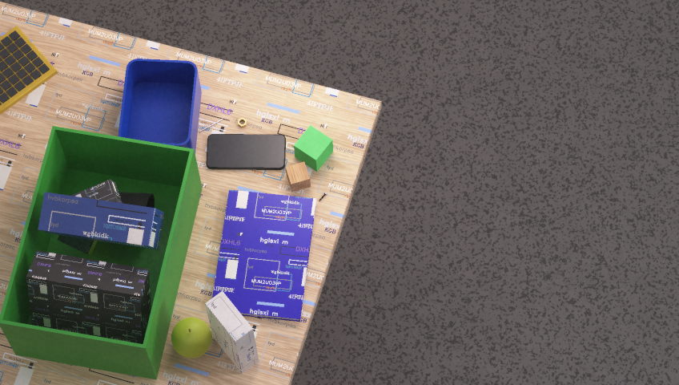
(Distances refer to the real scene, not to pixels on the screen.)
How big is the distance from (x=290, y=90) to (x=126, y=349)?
64.6cm

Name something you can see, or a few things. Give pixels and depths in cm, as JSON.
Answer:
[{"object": "box", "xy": [232, 332], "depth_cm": 315.7}]

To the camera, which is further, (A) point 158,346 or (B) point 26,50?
(B) point 26,50

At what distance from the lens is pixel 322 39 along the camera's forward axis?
14.099 feet

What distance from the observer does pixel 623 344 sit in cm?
398.1

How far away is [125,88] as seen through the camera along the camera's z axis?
344.5cm

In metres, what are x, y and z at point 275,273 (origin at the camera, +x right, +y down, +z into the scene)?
(-0.117, 0.146, 3.371)

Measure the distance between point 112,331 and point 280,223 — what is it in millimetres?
375

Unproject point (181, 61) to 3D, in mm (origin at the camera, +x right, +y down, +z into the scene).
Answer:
(-296, -245, 3466)

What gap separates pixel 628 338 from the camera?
3986 mm

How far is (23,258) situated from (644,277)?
4.774 feet

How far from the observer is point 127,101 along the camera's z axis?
11.386 ft

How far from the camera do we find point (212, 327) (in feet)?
10.73

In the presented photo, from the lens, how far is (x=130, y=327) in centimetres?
325.1

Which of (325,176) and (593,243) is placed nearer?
(325,176)

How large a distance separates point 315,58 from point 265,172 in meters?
0.86

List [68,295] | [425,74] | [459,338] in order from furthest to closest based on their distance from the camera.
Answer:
[425,74]
[459,338]
[68,295]

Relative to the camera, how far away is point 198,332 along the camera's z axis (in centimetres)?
327.3
